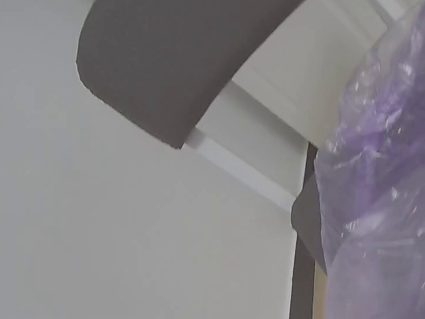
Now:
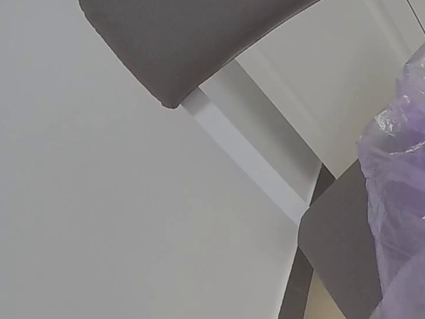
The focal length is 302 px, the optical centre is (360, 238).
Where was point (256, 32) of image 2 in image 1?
[228, 78]
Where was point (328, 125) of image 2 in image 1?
[307, 108]
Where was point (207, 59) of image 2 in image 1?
[196, 109]
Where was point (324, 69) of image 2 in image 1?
[294, 60]
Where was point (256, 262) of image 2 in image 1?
[265, 239]
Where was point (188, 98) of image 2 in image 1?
[188, 138]
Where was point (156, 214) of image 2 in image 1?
[173, 215]
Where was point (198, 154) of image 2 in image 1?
[197, 154]
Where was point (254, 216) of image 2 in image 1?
[256, 198]
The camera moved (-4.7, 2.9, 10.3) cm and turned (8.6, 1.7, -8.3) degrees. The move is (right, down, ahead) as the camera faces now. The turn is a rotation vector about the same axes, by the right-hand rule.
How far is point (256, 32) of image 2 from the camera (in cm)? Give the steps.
In image 1: (228, 78)
Lens distortion: too large to triangulate
Depth by eye ≈ 24.6 cm
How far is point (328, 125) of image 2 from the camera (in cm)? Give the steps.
In image 1: (307, 108)
Lens distortion: too large to triangulate
Depth by eye ≈ 75.2 cm
